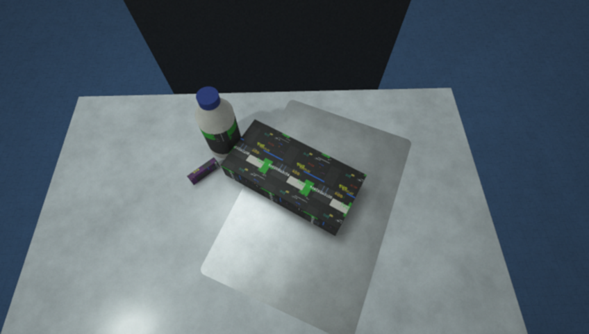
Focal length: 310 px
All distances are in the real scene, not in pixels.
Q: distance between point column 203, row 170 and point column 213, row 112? 10.6 centimetres
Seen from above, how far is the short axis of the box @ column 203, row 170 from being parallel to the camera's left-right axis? 49°
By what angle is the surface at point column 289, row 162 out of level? 0°
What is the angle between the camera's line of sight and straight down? 25°
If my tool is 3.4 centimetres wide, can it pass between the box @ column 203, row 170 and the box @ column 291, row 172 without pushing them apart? no
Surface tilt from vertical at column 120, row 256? 90°
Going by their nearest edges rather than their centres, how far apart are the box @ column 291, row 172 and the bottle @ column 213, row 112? 0.5 centimetres
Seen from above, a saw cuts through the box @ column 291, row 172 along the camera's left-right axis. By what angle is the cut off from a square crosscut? 60°
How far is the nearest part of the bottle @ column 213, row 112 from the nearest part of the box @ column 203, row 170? 1.0 centimetres
